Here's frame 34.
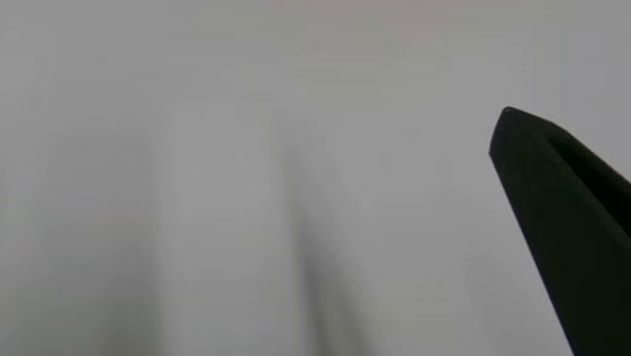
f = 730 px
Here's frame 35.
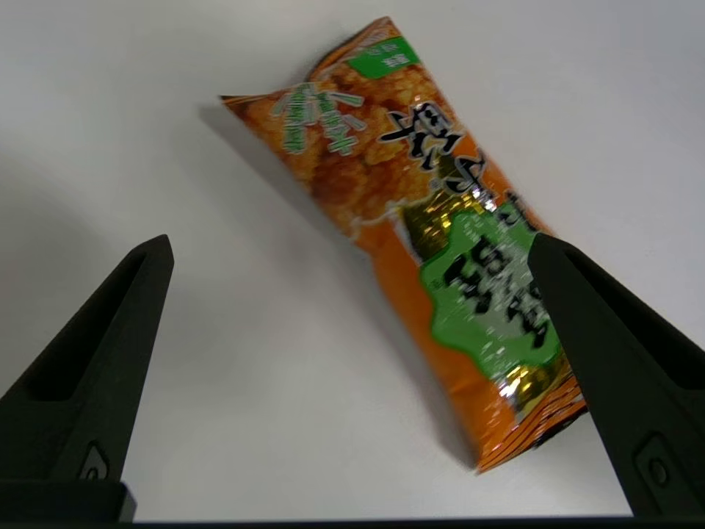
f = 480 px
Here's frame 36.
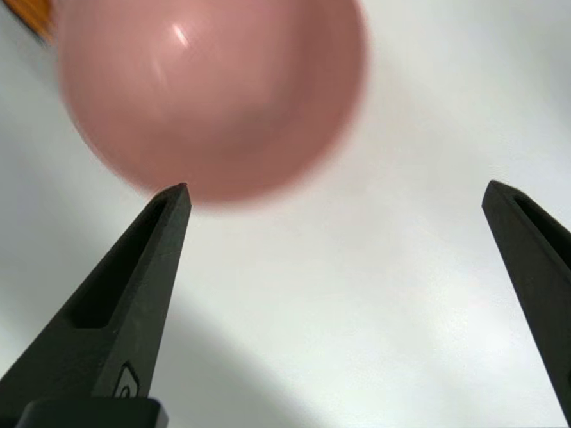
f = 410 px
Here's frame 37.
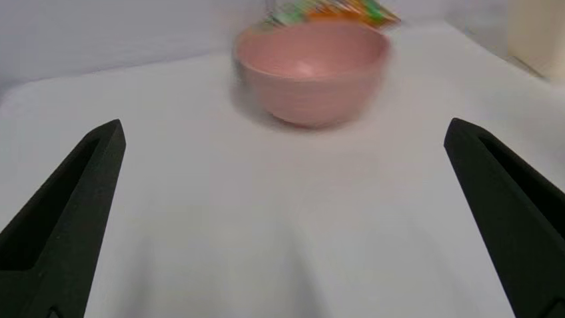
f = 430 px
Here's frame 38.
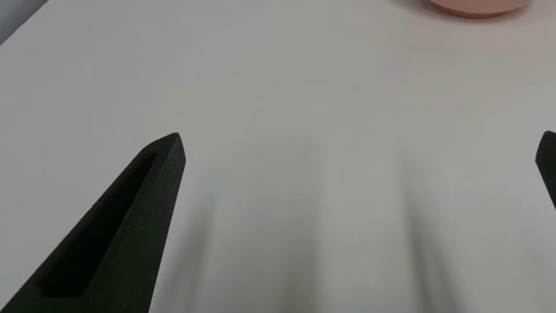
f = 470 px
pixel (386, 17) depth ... 39 centimeters
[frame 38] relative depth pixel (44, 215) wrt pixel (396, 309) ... 6 centimeters
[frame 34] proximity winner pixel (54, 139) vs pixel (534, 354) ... Pixel (534, 354)
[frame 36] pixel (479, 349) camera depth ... 29 centimeters
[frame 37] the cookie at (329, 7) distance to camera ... 57 centimeters
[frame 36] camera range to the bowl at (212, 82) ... 26 centimeters
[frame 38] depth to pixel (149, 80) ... 34 centimeters
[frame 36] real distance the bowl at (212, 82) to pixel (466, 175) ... 18 centimeters
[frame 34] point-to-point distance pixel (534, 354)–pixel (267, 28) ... 18 centimeters
